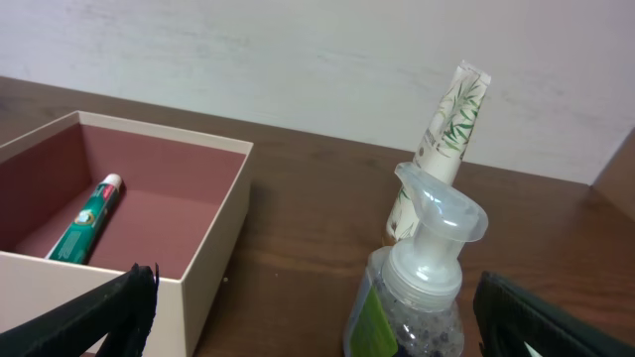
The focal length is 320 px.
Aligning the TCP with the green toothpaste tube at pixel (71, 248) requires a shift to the left.
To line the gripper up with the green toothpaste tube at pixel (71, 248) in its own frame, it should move 21.2 cm to the left and 10.0 cm down.
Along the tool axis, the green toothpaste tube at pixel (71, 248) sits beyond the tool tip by 15.3 cm.
